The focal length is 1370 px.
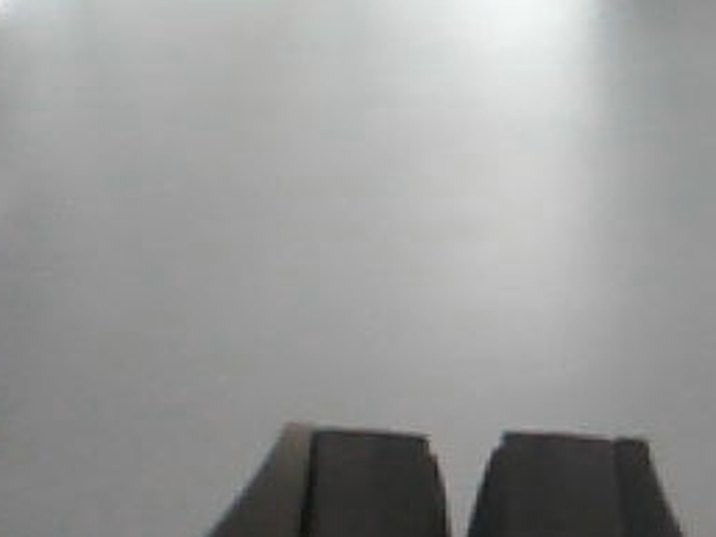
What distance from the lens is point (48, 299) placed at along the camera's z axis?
201.8 centimetres

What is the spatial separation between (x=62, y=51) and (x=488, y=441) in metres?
1.681

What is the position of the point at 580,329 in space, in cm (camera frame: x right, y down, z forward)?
(29.6, 8.2, 181.5)

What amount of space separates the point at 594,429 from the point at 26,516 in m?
0.663

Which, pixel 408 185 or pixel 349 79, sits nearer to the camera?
pixel 408 185

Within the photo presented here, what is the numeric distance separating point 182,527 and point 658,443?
1.818ft

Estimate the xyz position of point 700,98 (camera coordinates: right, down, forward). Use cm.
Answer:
(61.7, -30.6, 243.8)

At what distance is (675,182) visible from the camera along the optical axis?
2157mm

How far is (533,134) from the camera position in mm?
2369

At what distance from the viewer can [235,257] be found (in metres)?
2.077

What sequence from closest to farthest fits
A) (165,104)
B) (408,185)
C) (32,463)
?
1. (32,463)
2. (408,185)
3. (165,104)

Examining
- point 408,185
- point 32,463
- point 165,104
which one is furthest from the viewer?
point 165,104

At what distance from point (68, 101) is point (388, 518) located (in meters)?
2.667

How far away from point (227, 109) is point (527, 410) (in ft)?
3.732

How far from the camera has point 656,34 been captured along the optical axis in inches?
108.19

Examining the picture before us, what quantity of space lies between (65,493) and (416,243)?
680 millimetres

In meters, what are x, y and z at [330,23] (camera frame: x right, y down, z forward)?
(-0.061, -0.534, 2.973)

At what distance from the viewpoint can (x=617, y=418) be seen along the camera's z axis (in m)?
1.638

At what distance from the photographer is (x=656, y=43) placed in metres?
2.700

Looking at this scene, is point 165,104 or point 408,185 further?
point 165,104

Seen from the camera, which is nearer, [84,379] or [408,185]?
[84,379]

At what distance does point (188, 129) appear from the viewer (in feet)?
8.311

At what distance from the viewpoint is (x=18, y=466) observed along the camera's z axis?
167.4 cm
